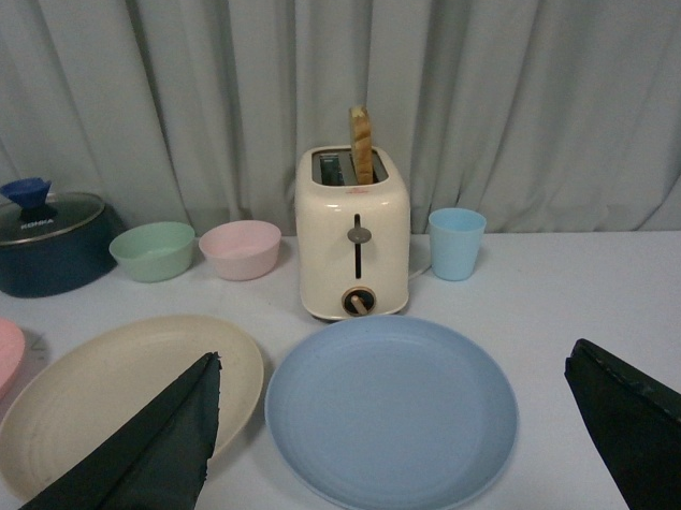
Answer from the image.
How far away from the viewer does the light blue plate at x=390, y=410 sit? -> Approximately 0.400 metres.
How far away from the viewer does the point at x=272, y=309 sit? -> Approximately 0.557 metres.
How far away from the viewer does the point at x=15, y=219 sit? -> Approximately 0.591 metres.
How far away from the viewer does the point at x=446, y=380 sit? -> Approximately 0.428 metres.
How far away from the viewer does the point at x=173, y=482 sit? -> Approximately 0.077 metres.
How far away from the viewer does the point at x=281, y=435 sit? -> Approximately 0.365 metres.
